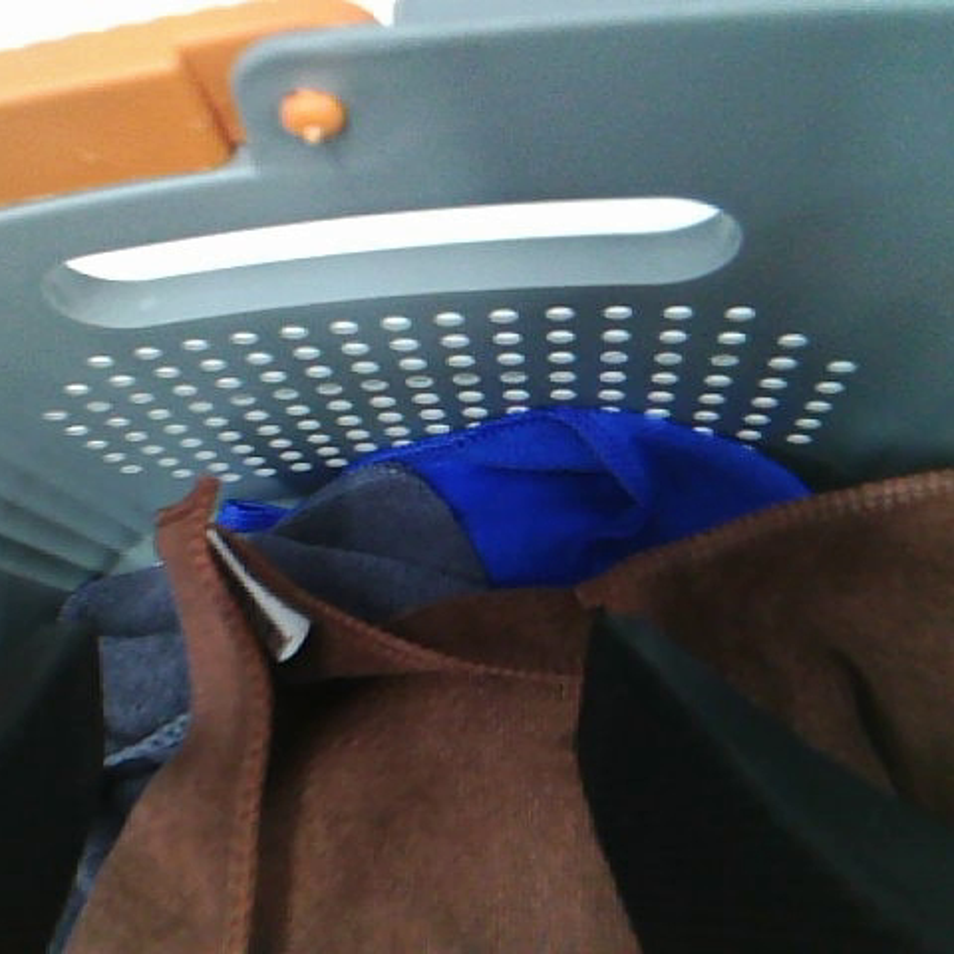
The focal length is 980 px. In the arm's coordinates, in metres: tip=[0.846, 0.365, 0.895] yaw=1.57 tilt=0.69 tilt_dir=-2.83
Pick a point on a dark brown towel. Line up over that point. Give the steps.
Dark brown towel: pixel (440, 795)
Going straight down, the gripper lands at: (428, 706)
Gap right in the picture: about 0.003 m
Gap up in the picture: about -0.017 m
Picture right, in the arm's axes = (cos(yaw), sin(yaw)) = (cos(1.57), sin(1.57)) = (0.001, 1.000)
Picture up, in the arm's axes = (-sin(yaw), cos(yaw)) = (-1.000, 0.001)
Move = gap right * picture right + gap up * picture up = 0.003 * (0.001, 1.000) + (-0.017) * (-1.000, 0.001) = (0.017, 0.003) m
New position = tip + move = (0.846, 0.365) + (0.017, 0.003) = (0.863, 0.368) m
Length of the move = sqrt(0.017^2 + 0.003^2) = 0.017 m
Lined up before moving (within 0.02 m)? 0.017 < 0.02, so yes
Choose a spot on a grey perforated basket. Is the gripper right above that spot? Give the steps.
Grey perforated basket: pixel (543, 142)
Going straight down, the gripper lands at: (428, 706)
Gap right in the picture: about 0.028 m
Gap up in the picture: about 0.075 m
Picture right, in the arm's axes = (cos(yaw), sin(yaw)) = (cos(1.57), sin(1.57)) = (0.001, 1.000)
Picture up, in the arm's axes = (-sin(yaw), cos(yaw)) = (-1.000, 0.001)
Move = gap right * picture right + gap up * picture up = 0.028 * (0.001, 1.000) + 0.075 * (-1.000, 0.001) = (-0.075, 0.028) m
New position = tip + move = (0.846, 0.365) + (-0.075, 0.028) = (0.771, 0.393) m
Length of the move = sqrt((-0.075)^2 + 0.028^2) = 0.080 m
Lined up (within 0.02 m)? 0.080 >= 0.02, so no
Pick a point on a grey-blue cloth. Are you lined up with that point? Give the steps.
Grey-blue cloth: pixel (136, 684)
Going straight down, the gripper lands at: (428, 706)
Gap right in the picture: about -0.075 m
Gap up in the picture: about 0.005 m
Picture right, in the arm's axes = (cos(yaw), sin(yaw)) = (cos(1.57), sin(1.57)) = (0.001, 1.000)
Picture up, in the arm's axes = (-sin(yaw), cos(yaw)) = (-1.000, 0.001)
Move = gap right * picture right + gap up * picture up = -0.075 * (0.001, 1.000) + 0.005 * (-1.000, 0.001) = (-0.005, -0.075) m
New position = tip + move = (0.846, 0.365) + (-0.005, -0.075) = (0.841, 0.290) m
Length of the move = sqrt((-0.005)^2 + (-0.075)^2) = 0.075 m
Lined up (within 0.02 m)? 0.075 >= 0.02, so no
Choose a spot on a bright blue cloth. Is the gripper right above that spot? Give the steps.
Bright blue cloth: pixel (581, 487)
Going straight down, the gripper lands at: (428, 706)
Gap right in the picture: about 0.034 m
Gap up in the picture: about 0.052 m
Picture right, in the arm's axes = (cos(yaw), sin(yaw)) = (cos(1.57), sin(1.57)) = (0.001, 1.000)
Picture up, in the arm's axes = (-sin(yaw), cos(yaw)) = (-1.000, 0.001)
Move = gap right * picture right + gap up * picture up = 0.034 * (0.001, 1.000) + 0.052 * (-1.000, 0.001) = (-0.052, 0.034) m
New position = tip + move = (0.846, 0.365) + (-0.052, 0.034) = (0.794, 0.399) m
Length of the move = sqrt((-0.052)^2 + 0.034^2) = 0.062 m
Lined up (within 0.02 m)? 0.062 >= 0.02, so no
